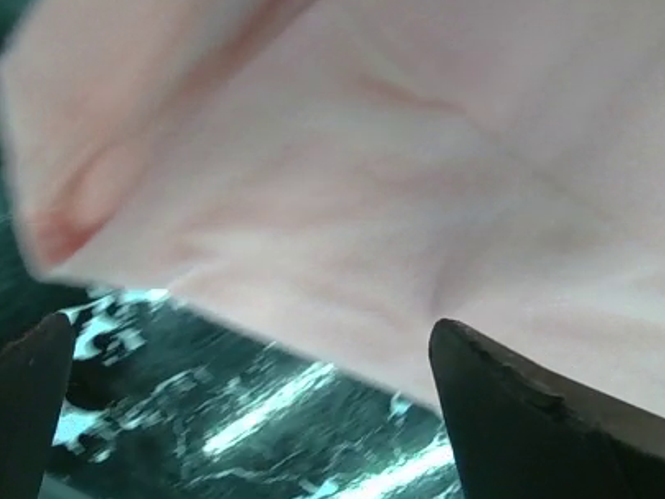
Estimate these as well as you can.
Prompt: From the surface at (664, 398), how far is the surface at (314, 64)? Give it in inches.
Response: 5.2 inches.

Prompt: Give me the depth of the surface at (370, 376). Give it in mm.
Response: 190 millimeters.

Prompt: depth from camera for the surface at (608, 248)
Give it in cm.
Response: 15.6 centimeters.

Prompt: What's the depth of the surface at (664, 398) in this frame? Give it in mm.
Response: 183 millimeters.

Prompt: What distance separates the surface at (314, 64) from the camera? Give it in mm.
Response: 131 millimeters.

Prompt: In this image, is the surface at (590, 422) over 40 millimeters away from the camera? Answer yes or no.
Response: Yes.

